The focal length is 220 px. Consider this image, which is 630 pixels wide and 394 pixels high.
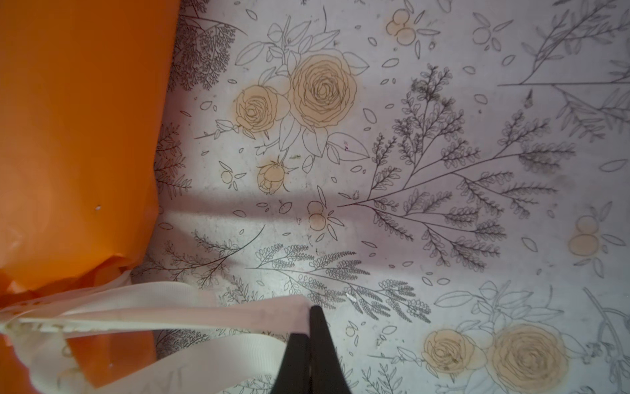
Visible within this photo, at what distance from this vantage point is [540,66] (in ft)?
0.371

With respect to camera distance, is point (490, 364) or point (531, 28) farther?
point (490, 364)

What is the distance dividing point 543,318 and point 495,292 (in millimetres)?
27

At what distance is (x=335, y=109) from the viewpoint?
12.9 cm

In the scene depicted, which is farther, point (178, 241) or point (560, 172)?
point (178, 241)

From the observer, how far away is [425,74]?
121 millimetres

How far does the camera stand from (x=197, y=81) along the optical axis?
0.139 meters

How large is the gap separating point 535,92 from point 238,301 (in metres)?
0.203

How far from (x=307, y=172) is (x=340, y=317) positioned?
0.285 feet

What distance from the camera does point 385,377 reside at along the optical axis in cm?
14.2

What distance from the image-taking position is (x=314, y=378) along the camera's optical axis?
6.2 cm

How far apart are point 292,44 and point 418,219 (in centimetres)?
11.9

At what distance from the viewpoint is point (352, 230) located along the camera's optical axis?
13.5 centimetres

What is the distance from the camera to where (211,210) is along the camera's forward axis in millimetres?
147

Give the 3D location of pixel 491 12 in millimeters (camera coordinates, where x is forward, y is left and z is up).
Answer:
(113, -90, 88)

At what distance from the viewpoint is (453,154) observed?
123mm

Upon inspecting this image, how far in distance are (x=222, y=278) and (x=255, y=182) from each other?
6.6 centimetres

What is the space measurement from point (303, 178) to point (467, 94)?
9.8cm

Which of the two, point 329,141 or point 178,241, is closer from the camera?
point 329,141

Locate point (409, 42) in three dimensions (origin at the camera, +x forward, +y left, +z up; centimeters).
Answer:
(12.0, -5.1, 7.8)

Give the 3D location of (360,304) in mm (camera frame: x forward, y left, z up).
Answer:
(139, -28, -62)
